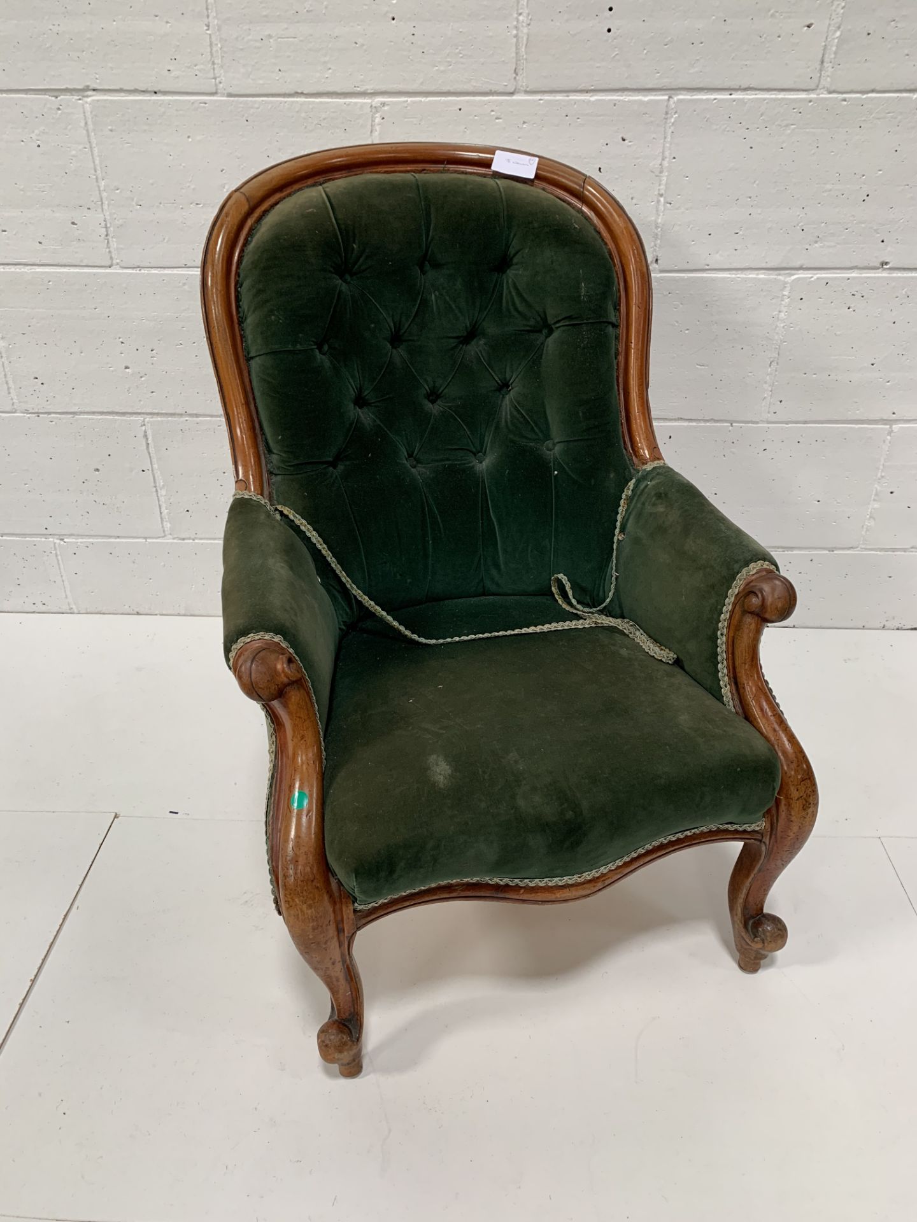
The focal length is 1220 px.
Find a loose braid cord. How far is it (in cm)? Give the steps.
Pixel: (559, 580)
Endpoints: (236, 492), (672, 654)
Size in pixels = √((672 - 236)² + (654 - 492)²) = 465 px
True size ≈ 60.8 cm
Distance = focal length · true size / size in pixels = 1220 · 60.8 / 465 = 159.5 cm
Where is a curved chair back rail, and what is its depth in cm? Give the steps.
Pixel: (410, 161)
Endpoints: (204, 279), (648, 275)
Size in pixels = √((648 - 204)² + (279 - 275)²) = 444 px
True size ≈ 58.0 cm
Distance = focal length · true size / size in pixels = 1220 · 58.0 / 444 = 159.4 cm
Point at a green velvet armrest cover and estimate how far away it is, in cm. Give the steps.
Pixel: (681, 569)
Endpoints: (661, 464), (713, 694)
Size in pixels = √((713 - 661)² + (694 - 464)²) = 236 px
True size ≈ 29.0 cm
Distance = focal length · true size / size in pixels = 1220 · 29.0 / 236 = 149.9 cm
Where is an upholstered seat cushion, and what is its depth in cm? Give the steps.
Pixel: (519, 751)
Endpoints: (329, 755), (769, 748)
Size in pixels = √((769 - 329)² + (755 - 748)²) = 440 px
True size ≈ 48.1 cm
Distance = focal length · true size / size in pixels = 1220 · 48.1 / 440 = 133.4 cm
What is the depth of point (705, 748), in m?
1.334
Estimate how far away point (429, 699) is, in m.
1.421
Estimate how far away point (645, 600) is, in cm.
155.1
